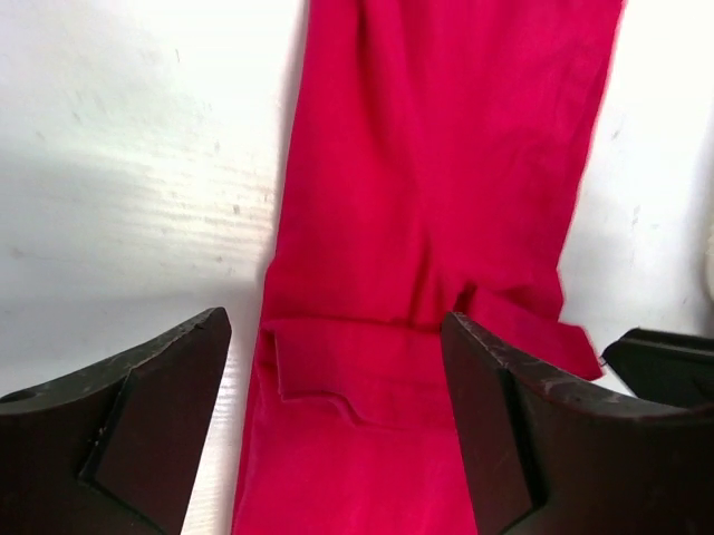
The Euclidean distance from the surface at (511,317) to the surface at (123,251) measures 207 millimeters.
Comparing the surface at (483,426) with the surface at (170,56), the nearer to the camera is the surface at (483,426).
In this photo, of the surface at (123,251) and the surface at (659,283), the one closer to the camera is the surface at (123,251).
The Euclidean distance from the surface at (659,283) to the surface at (483,426) measures 368 millimeters.
The distance between the lens and the surface at (698,144) is 385 millimeters.
The camera is separated from the surface at (55,18) by 155 millimeters.
Relative to the camera, the surface at (511,317) sits at a depth of 258 millimeters.
